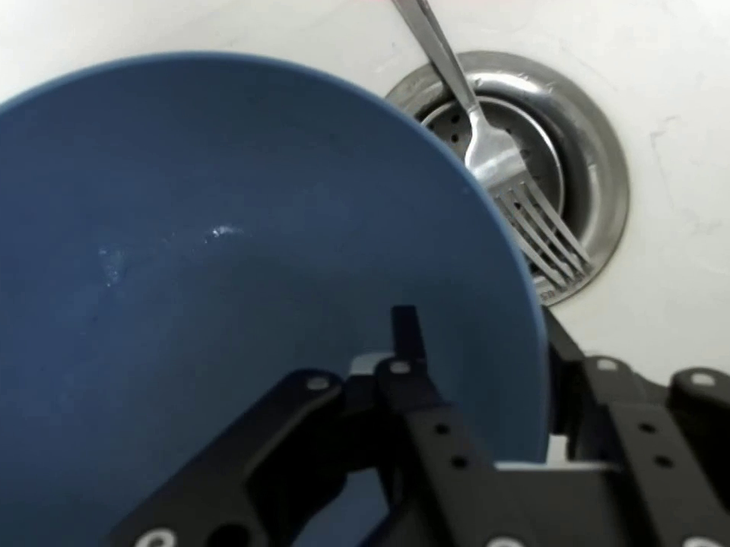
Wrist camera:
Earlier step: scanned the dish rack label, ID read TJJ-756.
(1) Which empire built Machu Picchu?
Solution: The Inca Empire built Machu Picchu in the 15th century.
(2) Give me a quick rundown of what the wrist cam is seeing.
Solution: A large blue bowl fills the left side of the view, with the dark gripper fingers over its lower right rim. To the upper right, a metal fork lies across a round metal drain on a white surface.
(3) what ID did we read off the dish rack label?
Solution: TJJ-756
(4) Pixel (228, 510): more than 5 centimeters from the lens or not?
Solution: yes
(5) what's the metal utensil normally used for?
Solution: Picking up and eating food
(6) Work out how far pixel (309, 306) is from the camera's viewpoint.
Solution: around 19.5 centimeters
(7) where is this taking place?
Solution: In a white sink
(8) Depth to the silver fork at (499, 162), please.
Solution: around 23.5 centimeters
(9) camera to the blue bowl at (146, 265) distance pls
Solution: around 18.3 centimeters
